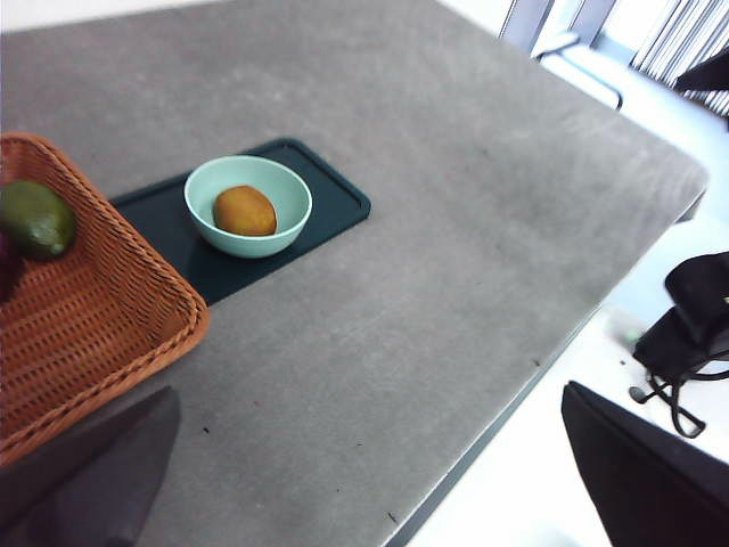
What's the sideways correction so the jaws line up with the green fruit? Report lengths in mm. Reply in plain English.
Probably 274 mm to the left.

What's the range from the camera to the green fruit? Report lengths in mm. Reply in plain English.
425 mm from the camera.

